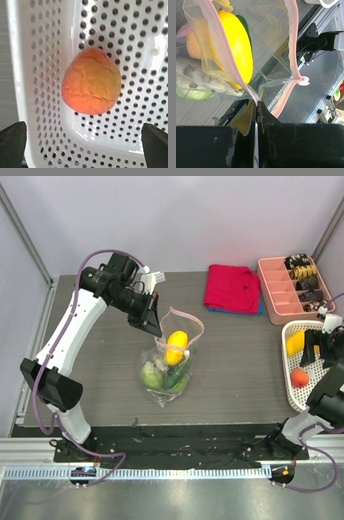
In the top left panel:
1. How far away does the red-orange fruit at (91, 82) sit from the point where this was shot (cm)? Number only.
21.3
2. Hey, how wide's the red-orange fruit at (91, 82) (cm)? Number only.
5.9
